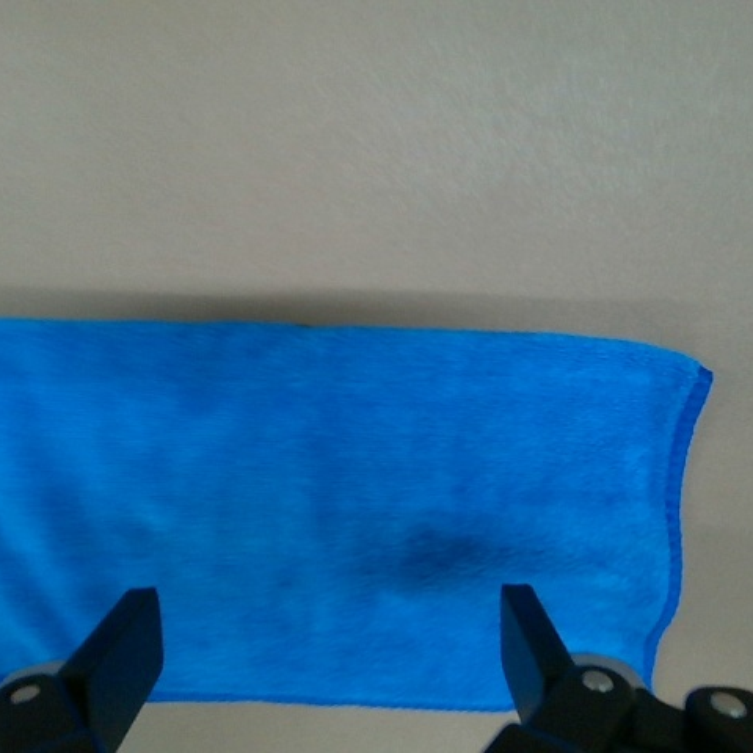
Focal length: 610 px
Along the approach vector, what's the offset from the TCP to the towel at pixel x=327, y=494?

about 2.0 in

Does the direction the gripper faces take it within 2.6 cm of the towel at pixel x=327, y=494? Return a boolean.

true

